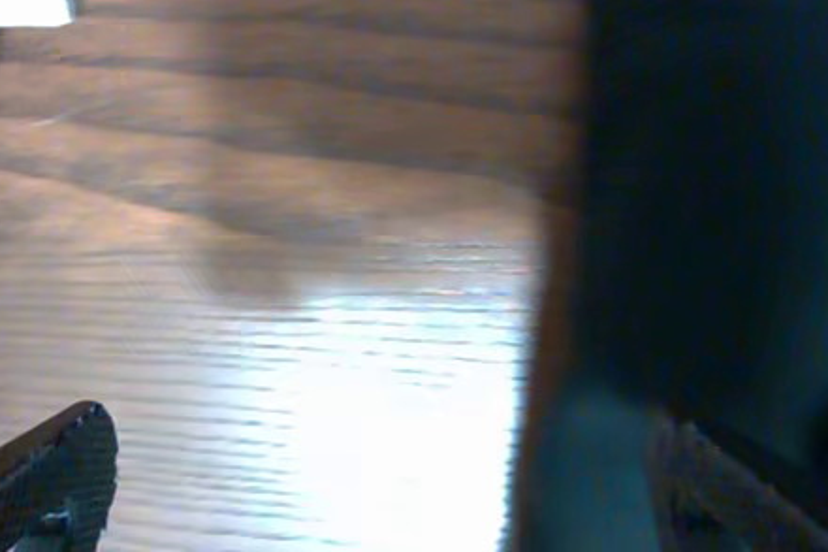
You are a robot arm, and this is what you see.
(1) In gripper-forward terms, how far away is the dark garment seen at [768, 304] from the tips (cm)? Round it. Use a full sentence.
Solution: Moving straight along its axis, the tool tip reaches the level of the dark garment seen at [768, 304] after 4 cm.
(2) hand lined up w/ the dark garment seen at [768, 304] to within 5 cm?
Solution: no
